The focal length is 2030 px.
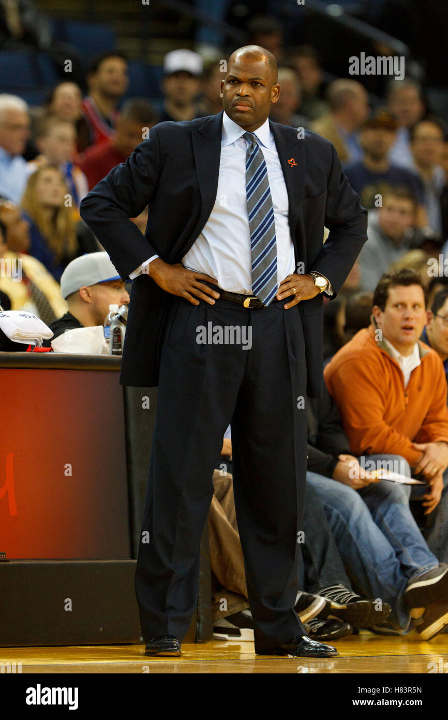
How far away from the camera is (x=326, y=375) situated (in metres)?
8.73

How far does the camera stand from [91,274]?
8383 mm

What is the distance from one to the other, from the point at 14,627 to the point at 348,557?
1840 mm

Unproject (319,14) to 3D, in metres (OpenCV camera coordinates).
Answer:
(0.93, -3.36, 19.78)

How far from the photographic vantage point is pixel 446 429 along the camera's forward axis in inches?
345

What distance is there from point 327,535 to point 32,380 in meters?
1.57

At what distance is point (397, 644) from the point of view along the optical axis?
7.24 meters

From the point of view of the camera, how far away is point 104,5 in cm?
2069

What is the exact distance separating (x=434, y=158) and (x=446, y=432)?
27.5 ft

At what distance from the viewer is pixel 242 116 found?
595 centimetres

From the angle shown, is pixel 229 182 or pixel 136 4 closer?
pixel 229 182

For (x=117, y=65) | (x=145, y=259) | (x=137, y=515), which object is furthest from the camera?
(x=117, y=65)

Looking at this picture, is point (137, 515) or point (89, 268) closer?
point (137, 515)

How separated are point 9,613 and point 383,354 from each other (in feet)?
8.87

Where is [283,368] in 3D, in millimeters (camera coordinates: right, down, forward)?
(175, 25, 5941)

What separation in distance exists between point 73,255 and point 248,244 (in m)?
6.92

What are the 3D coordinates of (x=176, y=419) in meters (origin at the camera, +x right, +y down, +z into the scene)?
(-0.14, 0.17, 5.88)

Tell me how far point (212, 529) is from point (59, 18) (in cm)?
1301

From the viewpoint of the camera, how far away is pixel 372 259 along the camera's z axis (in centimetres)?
1390

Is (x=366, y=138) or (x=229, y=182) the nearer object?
(x=229, y=182)

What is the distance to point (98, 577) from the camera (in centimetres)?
680

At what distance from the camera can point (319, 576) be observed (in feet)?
25.7

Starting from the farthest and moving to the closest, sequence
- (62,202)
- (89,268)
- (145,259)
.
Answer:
(62,202) → (89,268) → (145,259)
